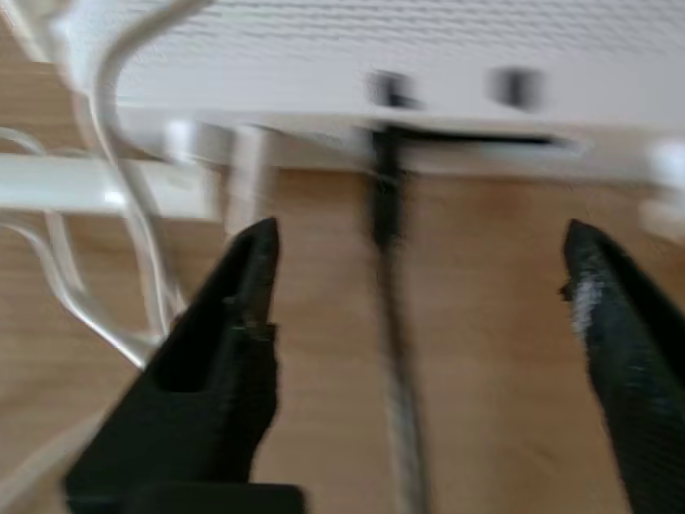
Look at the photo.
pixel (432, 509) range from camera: 14.7 cm
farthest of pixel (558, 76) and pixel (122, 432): pixel (558, 76)
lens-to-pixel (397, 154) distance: 14.5 cm
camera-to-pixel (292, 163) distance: 17.5 cm
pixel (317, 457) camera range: 15.4 cm
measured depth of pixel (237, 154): 16.5 cm
